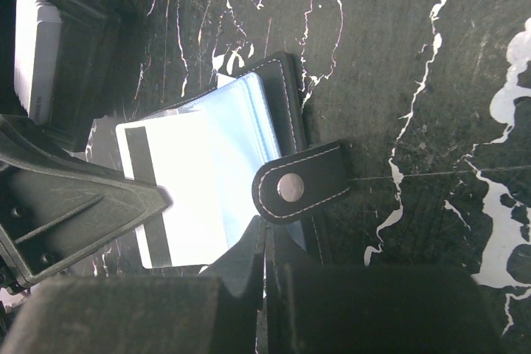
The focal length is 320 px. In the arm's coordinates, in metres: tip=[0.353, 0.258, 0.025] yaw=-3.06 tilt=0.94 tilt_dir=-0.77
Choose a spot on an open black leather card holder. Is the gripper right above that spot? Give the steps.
Open black leather card holder: pixel (289, 84)
Spot straight below the gripper: (281, 215)
Gap right in the image ≈ 0.007 m
Gap up in the image ≈ 0.062 m
Image right, in the arm's axes = (cos(yaw), sin(yaw)) = (cos(-3.06), sin(-3.06)) = (-0.997, -0.082)
Image up, in the arm's axes = (-sin(yaw), cos(yaw)) = (0.082, -0.997)
Move = gap right × image right + gap up × image up = 0.007 × (-0.997, -0.082) + 0.062 × (0.082, -0.997) = (-0.002, -0.062) m
Goal = tip + move = (0.353, 0.258) + (-0.002, -0.062) = (0.351, 0.196) m
Distance to move = √((-0.002)² + (-0.062)²) = 0.062 m
Lined up (within 0.02 m)? 0.062 ≥ 0.02, so no
